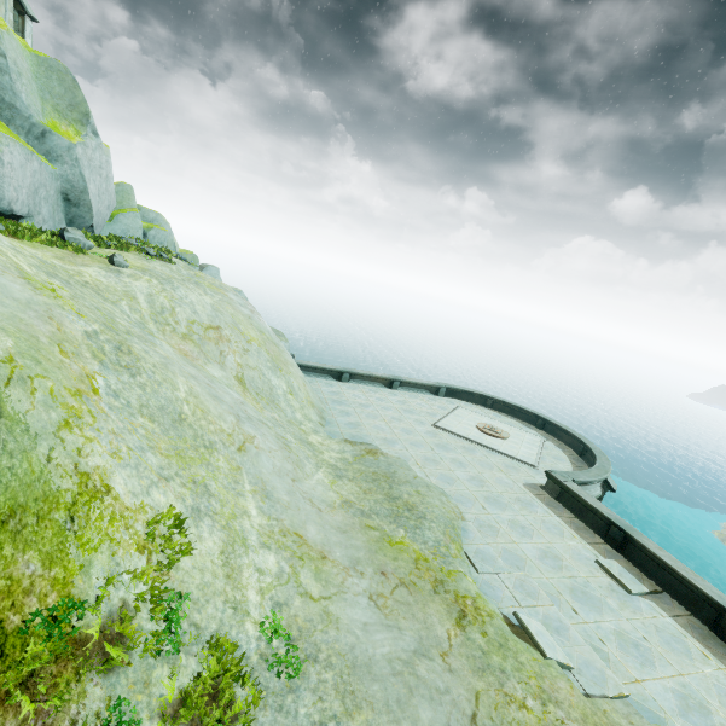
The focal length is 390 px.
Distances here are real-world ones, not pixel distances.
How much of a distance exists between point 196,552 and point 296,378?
12265 millimetres

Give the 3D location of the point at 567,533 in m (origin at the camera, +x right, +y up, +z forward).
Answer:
(7.53, -6.30, 14.20)

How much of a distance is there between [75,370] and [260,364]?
9.99 m

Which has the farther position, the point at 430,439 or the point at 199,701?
the point at 430,439

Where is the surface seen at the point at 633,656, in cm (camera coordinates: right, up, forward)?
(664, -722, 939)

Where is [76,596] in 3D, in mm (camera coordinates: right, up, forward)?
(-4027, -3283, 5330)

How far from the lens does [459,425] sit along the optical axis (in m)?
22.7

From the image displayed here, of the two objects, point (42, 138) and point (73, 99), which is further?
point (73, 99)

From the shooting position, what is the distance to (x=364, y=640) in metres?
7.38

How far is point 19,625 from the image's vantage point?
4833mm

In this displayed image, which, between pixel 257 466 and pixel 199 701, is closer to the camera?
pixel 199 701

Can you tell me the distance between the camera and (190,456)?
8.55 metres

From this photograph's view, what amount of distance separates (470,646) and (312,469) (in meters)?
6.43

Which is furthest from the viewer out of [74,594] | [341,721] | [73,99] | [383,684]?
[73,99]

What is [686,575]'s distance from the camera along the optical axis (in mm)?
11828

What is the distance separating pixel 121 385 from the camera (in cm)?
793

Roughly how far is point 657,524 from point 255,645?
52.9 meters

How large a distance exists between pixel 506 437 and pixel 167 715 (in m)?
20.4

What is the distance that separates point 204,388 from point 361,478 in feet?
20.1

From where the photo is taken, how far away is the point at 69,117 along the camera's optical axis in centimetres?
1637

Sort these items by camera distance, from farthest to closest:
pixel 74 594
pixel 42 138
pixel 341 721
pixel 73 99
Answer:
pixel 73 99 → pixel 42 138 → pixel 341 721 → pixel 74 594

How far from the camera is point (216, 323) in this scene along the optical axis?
51.5 feet

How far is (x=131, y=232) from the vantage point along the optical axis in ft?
69.3
